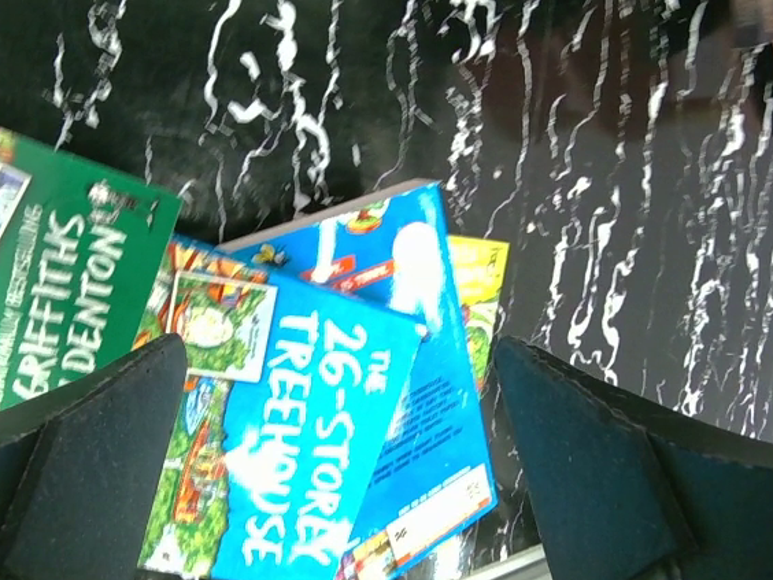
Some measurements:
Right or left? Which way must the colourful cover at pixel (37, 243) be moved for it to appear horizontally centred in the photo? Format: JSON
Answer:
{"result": "right"}
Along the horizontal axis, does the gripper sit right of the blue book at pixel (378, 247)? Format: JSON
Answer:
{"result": false}
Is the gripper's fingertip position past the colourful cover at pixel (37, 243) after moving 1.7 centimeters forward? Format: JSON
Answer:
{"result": false}
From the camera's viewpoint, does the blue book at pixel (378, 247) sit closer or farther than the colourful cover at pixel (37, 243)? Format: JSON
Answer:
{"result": "farther"}
